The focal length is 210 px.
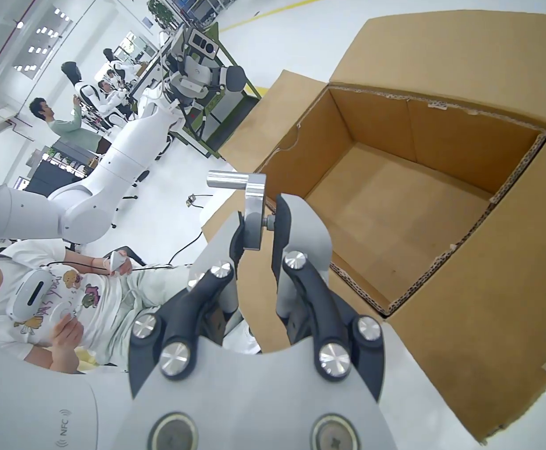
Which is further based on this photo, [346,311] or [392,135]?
[392,135]

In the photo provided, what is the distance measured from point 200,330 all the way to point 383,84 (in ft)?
1.188

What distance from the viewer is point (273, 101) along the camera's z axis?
0.415m

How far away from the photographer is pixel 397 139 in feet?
1.149

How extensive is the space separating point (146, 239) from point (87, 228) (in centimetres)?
200.3

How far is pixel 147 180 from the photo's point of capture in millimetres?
2799

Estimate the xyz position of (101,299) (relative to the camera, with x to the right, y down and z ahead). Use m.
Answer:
(-0.617, 0.268, 0.714)

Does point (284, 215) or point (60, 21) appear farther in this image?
point (60, 21)

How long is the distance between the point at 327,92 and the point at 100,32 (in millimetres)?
7038

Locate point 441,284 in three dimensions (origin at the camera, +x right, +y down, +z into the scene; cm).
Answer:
(14.9, 5.3, 18.7)

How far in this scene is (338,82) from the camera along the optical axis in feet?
1.104

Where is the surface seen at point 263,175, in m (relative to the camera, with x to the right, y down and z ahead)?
(-0.007, -0.029, 0.123)

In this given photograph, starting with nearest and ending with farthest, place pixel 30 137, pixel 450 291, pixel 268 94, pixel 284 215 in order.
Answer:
pixel 284 215 < pixel 450 291 < pixel 268 94 < pixel 30 137

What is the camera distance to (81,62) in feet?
13.485

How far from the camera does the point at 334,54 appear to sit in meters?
1.678

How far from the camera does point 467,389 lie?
15.5 centimetres

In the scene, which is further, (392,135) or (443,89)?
(392,135)

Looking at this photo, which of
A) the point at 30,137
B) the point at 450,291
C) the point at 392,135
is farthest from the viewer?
the point at 30,137

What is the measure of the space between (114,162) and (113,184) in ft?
0.159

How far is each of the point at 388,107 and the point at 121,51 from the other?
6.581 m

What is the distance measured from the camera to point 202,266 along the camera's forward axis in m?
0.089

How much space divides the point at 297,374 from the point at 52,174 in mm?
5671

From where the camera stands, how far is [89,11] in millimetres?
3822
